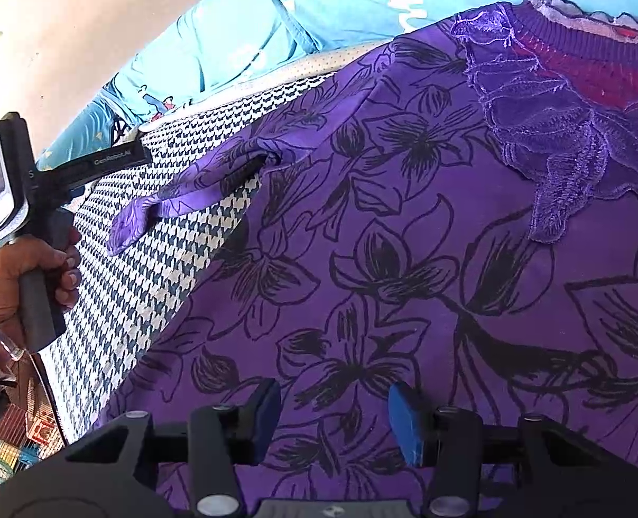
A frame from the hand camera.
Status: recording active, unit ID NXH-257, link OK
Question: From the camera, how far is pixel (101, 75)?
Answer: ~1.190 metres

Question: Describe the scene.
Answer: A purple garment with black floral outlines and lacy trim at the neck is spread out on a black-and-white patterned cover. At the left, a hand holds a dark gripper device, and another gripper's jaws show along the bottom edge. Light blue printed fabric lies at the top.

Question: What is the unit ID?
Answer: NXH-257

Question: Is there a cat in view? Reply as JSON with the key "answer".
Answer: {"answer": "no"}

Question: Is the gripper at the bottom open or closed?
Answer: The gripper is open.

